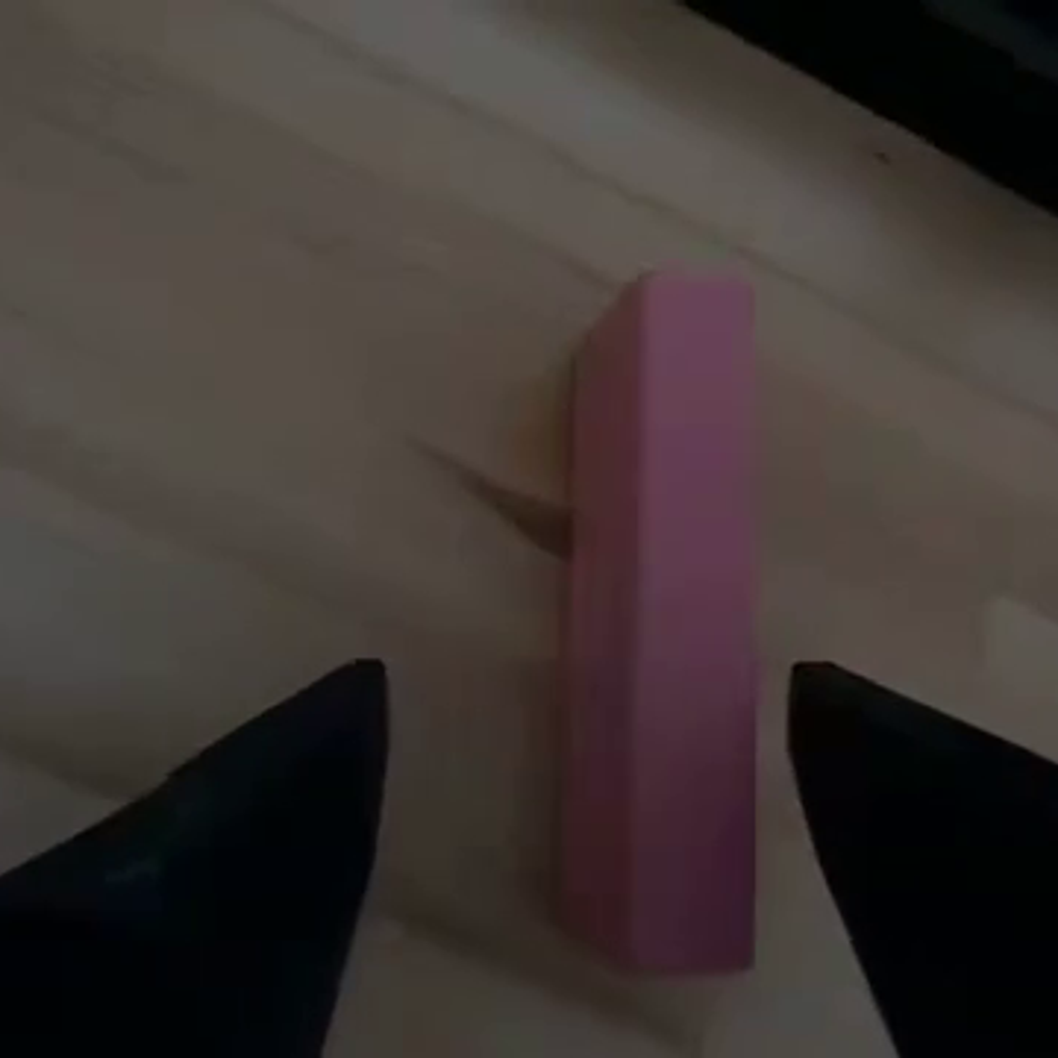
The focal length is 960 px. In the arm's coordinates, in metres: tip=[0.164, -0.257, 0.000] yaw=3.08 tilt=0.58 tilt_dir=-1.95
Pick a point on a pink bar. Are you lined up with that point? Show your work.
Pink bar: at (665, 621)
Going straight down, the gripper lands at: (599, 695)
Error right in the image ≈ 0.005 m
Error up in the image ≈ 0.007 m
Image right, in the arm's axes = (cos(yaw), sin(yaw)) = (cos(3.08), sin(3.08)) = (-0.998, 0.062)
Image up, in the arm's axes = (-sin(yaw), cos(yaw)) = (-0.062, -0.998)
Move = error right × image right + error up × image up = 0.005 × (-0.998, 0.062) + 0.007 × (-0.062, -0.998) = (-0.005, -0.007) m
Goal = tip + move = (0.164, -0.257) + (-0.005, -0.007) = (0.159, -0.264) m
Distance to move = √((-0.005)² + (-0.007)²) = 0.009 m
Lined up (within 0.02 m)? 0.009 < 0.02, so yes
